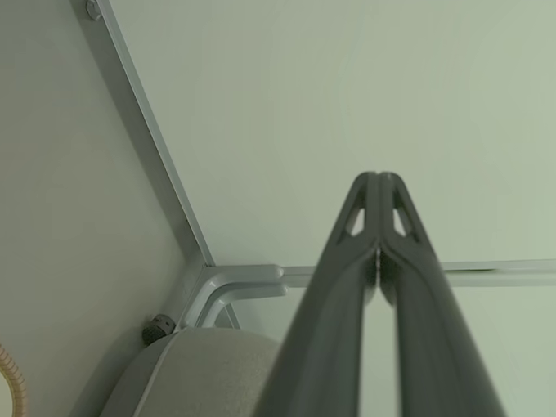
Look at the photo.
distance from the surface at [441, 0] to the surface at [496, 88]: 171 millimetres
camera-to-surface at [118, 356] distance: 822 millimetres
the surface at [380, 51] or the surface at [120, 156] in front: the surface at [380, 51]
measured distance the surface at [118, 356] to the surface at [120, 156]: 366 millimetres
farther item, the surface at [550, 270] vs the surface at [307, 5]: the surface at [550, 270]
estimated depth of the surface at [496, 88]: 572 millimetres
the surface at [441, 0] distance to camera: 515 millimetres
